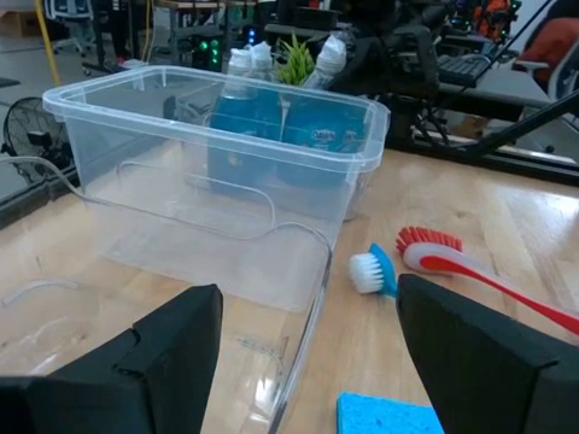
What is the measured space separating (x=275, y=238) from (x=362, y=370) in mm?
118

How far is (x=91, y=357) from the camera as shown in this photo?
0.062 metres

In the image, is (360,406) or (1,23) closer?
(360,406)

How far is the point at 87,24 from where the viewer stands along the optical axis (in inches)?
157.68

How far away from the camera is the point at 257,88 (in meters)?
0.421

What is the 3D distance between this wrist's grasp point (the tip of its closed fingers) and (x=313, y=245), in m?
0.188

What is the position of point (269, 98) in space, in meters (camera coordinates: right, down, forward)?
(-0.022, -0.128, 0.422)

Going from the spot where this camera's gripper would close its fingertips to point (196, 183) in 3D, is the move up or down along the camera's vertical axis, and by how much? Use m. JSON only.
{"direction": "up", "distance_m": 0.045}

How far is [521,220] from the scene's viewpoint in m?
0.544

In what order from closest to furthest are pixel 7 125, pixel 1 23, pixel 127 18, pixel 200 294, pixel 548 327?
pixel 200 294 → pixel 548 327 → pixel 7 125 → pixel 127 18 → pixel 1 23

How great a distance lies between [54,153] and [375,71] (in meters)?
1.705

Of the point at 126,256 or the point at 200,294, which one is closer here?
the point at 200,294

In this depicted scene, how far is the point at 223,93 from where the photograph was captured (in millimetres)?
434

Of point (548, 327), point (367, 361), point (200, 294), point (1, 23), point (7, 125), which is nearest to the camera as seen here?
point (200, 294)

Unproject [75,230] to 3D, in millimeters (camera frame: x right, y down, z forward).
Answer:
(-226, 15, 399)

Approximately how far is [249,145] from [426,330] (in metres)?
0.186

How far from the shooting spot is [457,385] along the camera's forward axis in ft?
0.260

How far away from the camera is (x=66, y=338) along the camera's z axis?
281mm

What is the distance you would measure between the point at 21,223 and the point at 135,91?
186 millimetres

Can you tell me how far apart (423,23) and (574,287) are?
0.334m

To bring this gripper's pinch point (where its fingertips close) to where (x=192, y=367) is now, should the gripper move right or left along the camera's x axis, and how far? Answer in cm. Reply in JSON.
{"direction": "left", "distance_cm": 2.4}

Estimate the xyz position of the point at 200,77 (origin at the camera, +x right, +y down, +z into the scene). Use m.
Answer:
(-0.098, -0.154, 0.427)

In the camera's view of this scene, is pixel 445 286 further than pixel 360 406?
Yes

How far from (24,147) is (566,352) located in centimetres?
220.7

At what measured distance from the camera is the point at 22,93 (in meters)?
3.351

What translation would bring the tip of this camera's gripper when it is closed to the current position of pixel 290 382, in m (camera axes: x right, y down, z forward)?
(-0.005, 0.097, 0.165)

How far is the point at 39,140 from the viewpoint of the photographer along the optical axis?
173.8 cm
